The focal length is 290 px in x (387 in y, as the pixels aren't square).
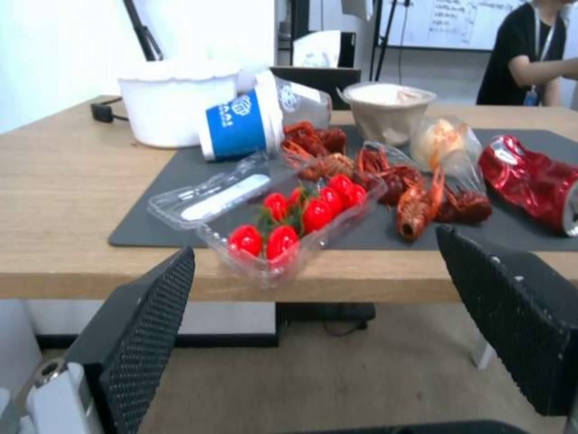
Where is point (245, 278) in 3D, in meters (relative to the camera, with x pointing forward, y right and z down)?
(0.241, -0.038, 0.034)

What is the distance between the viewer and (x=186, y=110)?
1.515 ft

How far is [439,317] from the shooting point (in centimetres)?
132.4

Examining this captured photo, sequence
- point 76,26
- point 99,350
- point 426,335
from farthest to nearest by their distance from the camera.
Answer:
point 426,335 → point 76,26 → point 99,350

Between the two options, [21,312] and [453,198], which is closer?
[453,198]

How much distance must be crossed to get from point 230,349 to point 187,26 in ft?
2.815

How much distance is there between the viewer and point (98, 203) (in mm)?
343

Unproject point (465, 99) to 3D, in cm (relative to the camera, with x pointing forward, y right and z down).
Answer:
(291.0, 174.8, -93.7)

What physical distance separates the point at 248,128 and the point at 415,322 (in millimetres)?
1147

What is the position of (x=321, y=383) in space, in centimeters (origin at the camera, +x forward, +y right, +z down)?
(106.1, 10.8, 43.5)

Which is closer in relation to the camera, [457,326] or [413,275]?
[413,275]

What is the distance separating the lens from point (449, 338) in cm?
123.7

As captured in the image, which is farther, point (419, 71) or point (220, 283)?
point (419, 71)

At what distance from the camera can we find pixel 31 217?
0.315 meters

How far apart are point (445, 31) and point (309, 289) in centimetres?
274.7

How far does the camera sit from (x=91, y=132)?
1.788 ft

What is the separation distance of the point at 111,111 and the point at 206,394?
2.464ft

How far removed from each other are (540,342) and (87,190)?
0.443 metres

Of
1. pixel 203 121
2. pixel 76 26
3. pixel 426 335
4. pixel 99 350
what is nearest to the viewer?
pixel 99 350

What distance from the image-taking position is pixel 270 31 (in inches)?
29.58

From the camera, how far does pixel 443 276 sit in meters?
0.259

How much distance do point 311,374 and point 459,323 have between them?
70.9 centimetres

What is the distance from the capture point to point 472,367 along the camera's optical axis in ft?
3.704
